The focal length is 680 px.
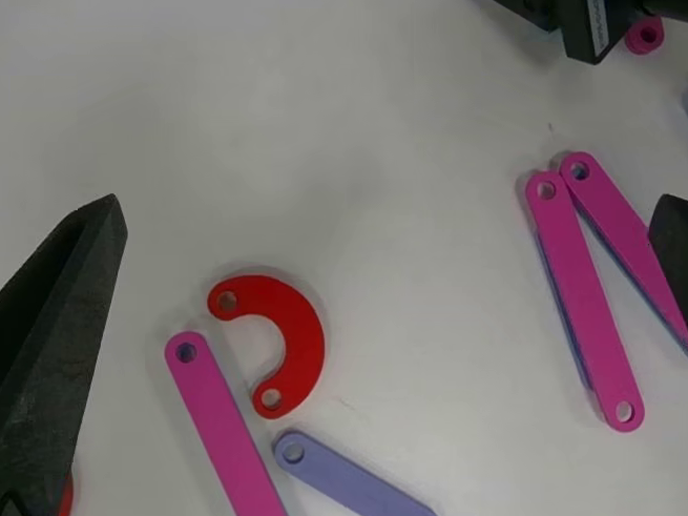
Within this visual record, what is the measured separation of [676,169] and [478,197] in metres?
0.10

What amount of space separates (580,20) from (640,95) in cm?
8.7

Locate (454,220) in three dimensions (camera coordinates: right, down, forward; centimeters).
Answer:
(5.4, -1.9, 33.6)

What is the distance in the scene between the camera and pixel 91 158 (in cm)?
32.6

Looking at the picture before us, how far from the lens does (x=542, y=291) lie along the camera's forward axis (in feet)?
1.10

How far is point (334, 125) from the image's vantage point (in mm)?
336

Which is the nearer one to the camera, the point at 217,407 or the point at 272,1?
the point at 217,407

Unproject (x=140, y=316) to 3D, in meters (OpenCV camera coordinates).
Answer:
(-0.096, 0.028, 0.320)

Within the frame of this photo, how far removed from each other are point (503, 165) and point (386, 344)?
0.11m

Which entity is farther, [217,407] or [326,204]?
[326,204]

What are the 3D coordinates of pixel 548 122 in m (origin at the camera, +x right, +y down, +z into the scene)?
(0.104, -0.069, 0.344)

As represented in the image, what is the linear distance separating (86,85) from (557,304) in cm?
25.5

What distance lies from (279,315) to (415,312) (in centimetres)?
6.6

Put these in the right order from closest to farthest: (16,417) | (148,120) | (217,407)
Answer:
(16,417) < (217,407) < (148,120)

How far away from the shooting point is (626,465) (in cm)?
33.1

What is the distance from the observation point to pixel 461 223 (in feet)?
1.10

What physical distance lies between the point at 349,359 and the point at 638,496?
156 mm

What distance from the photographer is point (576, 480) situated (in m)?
0.33

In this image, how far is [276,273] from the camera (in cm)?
32.7

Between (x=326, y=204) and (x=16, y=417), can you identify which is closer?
(x=16, y=417)

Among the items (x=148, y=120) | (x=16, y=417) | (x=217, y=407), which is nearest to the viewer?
(x=16, y=417)

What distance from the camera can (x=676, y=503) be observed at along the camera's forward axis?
331 millimetres

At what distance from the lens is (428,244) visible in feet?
1.09
